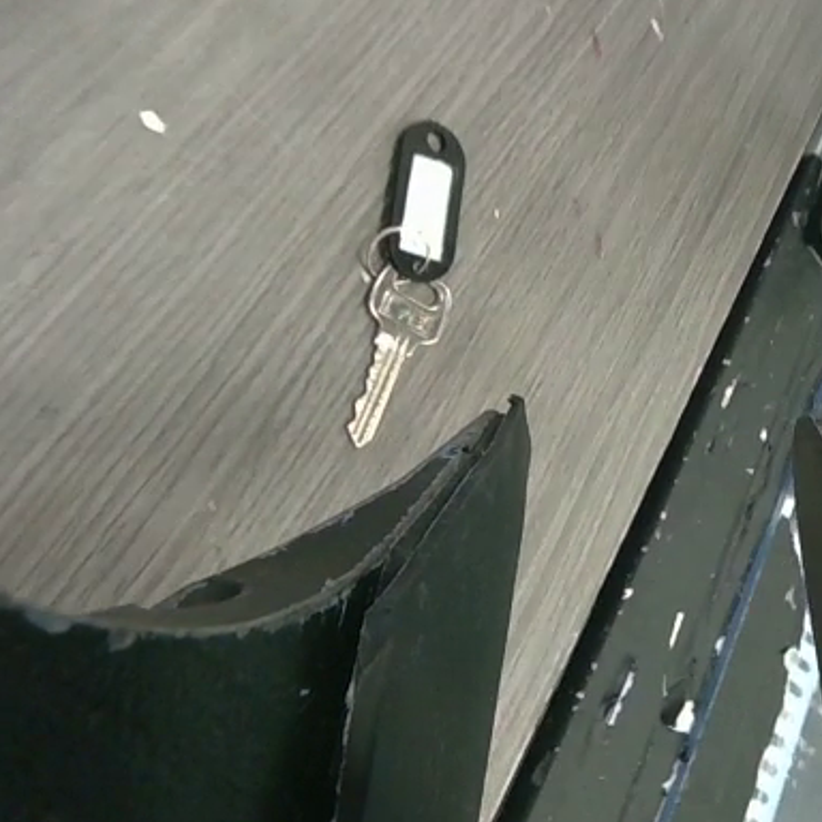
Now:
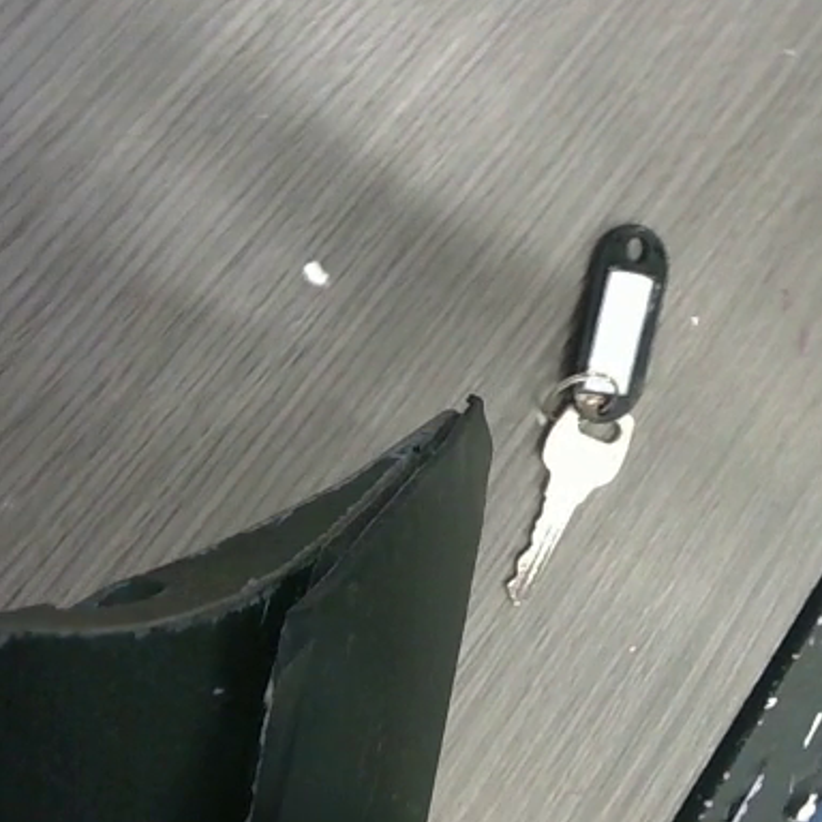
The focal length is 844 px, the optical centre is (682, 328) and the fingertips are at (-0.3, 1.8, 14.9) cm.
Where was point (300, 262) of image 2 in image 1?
[137, 109]
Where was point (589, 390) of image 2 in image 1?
[405, 250]
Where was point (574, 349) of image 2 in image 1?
[389, 218]
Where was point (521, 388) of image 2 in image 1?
[344, 246]
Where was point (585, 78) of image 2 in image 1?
[375, 2]
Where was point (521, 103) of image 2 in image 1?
[322, 13]
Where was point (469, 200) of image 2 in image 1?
[285, 81]
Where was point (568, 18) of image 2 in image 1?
out of view
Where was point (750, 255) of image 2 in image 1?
[537, 165]
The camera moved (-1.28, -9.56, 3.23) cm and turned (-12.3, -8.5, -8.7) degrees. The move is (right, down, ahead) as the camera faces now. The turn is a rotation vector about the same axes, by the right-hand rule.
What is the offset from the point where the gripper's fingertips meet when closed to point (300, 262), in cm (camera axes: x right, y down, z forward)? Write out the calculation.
In image 1: (137, 109)
Lens distortion: small
Without the rotation = (137, 109) rotated by (12.3, 8.5, 8.7) degrees = (313, -146)
Shift in y = -146 - 262 = -408 px
Pixels from centre = -146 - 328 = -474 px
Depth = (focal length × move down - pixels from centre × move ahead) / shift = (844 × (-9.56) - (-474) × 3.23) / (-408) = (-8068.64 - (-1531.02)) / (-408) = -6537.62 / (-408) = 16.0 cm
Right of the camera = (x - centre x) × depth / focal length = (300 - 682) × 16.0 / 844 = -7.2 cm
Down from the camera = (y - centre y) × depth / focal length = (262 - 328) × 16.0 / 844 = -1.3 cm
Offset = (right, down, depth) - fingertips = (-7.2, -1.3, 16.0) - (-0.3, 1.8, 14.9) = (-6.9, -3.1, 1.1) cm
If I closed now, would that point be between the fingertips? no
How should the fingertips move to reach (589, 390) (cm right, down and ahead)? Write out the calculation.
In image 1: (405, 250)
Lens distortion: small
Without the rotation = (405, 250) rotated by (12.3, 8.5, 8.7) degrees = (557, 34)
Shift in y = 34 - 390 = -356 px
Pixels from centre = 34 - 328 = -294 px
Depth = (focal length × move down - pixels from centre × move ahead) / shift = (844 × (-9.56) - (-294) × 3.23) / (-356) = (-8068.64 - (-949.62)) / (-356) = -7119.02 / (-356) = 20.0 cm
Right of the camera = (x - centre x) × depth / focal length = (589 - 682) × 20.0 / 844 = -2.2 cm
Down from the camera = (y - centre y) × depth / focal length = (390 - 328) × 20.0 / 844 = 1.5 cm
Offset = (right, down, depth) - fingertips = (-2.2, 1.5, 20.0) - (-0.3, 1.8, 14.9) = (-1.9, -0.3, 5.1) cm
If I closed now, would that point be between the fingertips? no
